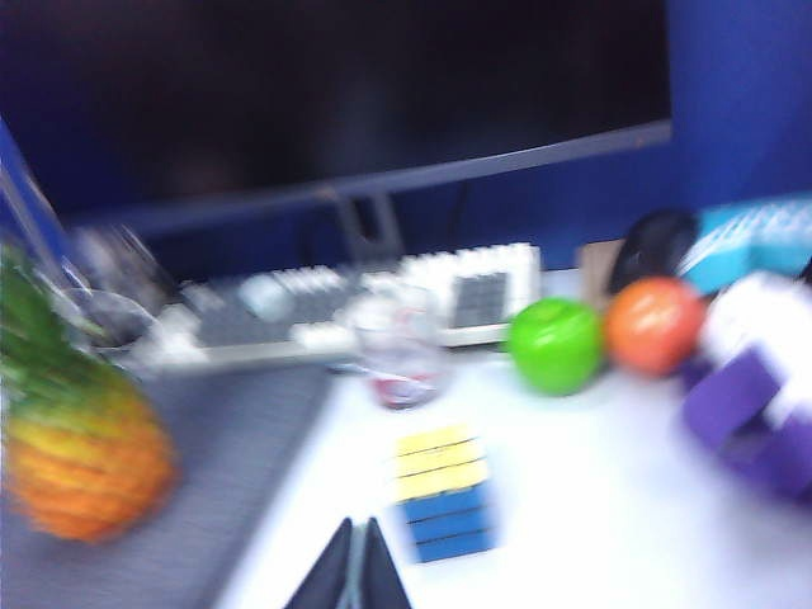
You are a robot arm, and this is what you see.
whats the distance to the pineapple at (89, 459) from the gripper fingers
Answer:
Around 37.6 centimeters to the pineapple at (89, 459).
